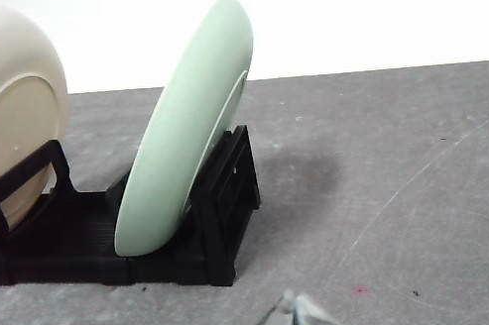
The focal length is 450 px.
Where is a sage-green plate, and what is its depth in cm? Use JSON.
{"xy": [195, 107], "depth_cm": 24.1}
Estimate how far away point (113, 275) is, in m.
0.34
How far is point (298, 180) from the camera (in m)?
0.45
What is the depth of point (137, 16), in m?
0.73
